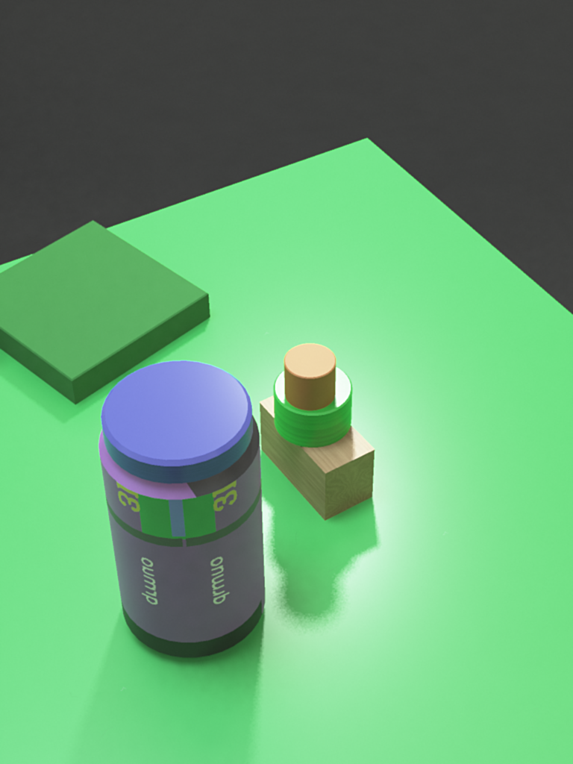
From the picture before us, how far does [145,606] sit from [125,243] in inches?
12.43

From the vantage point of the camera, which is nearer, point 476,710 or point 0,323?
point 476,710

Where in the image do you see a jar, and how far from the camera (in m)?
(184, 506), 0.612 m

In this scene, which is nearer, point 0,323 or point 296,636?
point 296,636

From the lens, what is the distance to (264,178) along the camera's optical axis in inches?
39.37

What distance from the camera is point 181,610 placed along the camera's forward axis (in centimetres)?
66.2

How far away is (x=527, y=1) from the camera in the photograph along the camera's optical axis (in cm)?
282.3

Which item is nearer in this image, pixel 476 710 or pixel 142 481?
pixel 142 481

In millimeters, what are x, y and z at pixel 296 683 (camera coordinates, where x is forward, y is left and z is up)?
(683, -5, -149)

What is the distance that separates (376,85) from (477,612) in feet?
6.555

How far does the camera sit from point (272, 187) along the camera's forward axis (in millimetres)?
992

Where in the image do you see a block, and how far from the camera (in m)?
[321, 468], 0.737 m

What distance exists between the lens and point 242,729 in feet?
2.179

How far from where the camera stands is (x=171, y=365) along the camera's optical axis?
0.642 meters

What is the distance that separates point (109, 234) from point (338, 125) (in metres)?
1.630

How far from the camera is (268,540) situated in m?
0.750

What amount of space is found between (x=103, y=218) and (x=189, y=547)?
1.721 metres

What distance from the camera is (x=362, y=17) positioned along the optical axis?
9.130 ft

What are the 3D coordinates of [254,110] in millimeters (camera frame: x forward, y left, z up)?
(2535, 59, 498)
